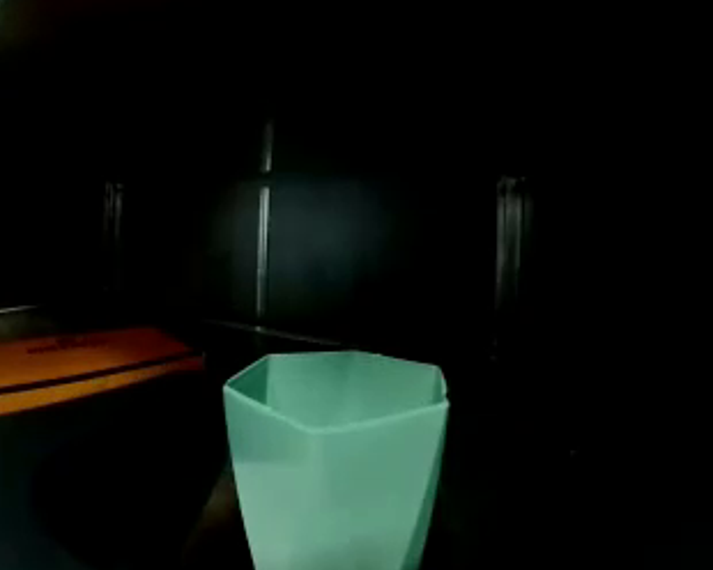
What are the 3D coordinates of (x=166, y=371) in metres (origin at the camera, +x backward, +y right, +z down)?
(-0.207, -0.119, 0.059)

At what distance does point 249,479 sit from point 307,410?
3.5cm

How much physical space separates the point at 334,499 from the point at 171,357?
6.30 inches

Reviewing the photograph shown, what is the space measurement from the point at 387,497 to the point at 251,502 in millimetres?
47

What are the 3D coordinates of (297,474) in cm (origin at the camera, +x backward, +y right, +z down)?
(-10.0, -1.7, 5.7)

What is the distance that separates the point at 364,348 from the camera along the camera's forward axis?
0.502 meters

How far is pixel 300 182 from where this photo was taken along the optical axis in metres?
0.500

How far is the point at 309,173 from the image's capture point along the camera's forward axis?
49.4 centimetres

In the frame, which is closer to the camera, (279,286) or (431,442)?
(431,442)

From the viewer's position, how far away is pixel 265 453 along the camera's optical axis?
0.107m

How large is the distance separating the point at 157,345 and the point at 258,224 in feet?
1.098

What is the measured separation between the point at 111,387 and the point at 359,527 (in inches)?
6.20

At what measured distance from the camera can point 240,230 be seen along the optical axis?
53.9 cm

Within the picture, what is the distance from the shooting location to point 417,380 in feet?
0.423

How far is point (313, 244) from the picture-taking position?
50.7cm

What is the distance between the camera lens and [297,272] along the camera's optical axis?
520mm

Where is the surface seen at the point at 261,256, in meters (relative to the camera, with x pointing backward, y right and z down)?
(-0.533, -0.150, -0.042)

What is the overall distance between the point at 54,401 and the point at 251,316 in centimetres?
40.2

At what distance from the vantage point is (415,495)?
0.112 m
